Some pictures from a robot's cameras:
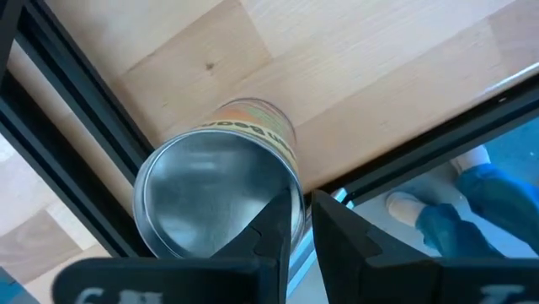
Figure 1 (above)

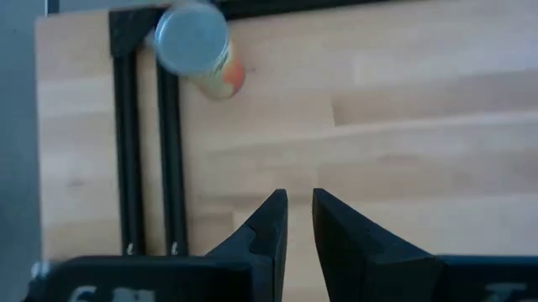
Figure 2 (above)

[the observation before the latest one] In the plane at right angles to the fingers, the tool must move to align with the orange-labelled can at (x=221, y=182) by 3.2cm to the left and 0.5cm up.
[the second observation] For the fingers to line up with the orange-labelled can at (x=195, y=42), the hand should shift 8.0cm to the left.
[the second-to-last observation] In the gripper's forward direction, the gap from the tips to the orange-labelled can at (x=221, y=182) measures 0.9cm.
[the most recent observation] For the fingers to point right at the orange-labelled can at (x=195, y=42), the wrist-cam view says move up.
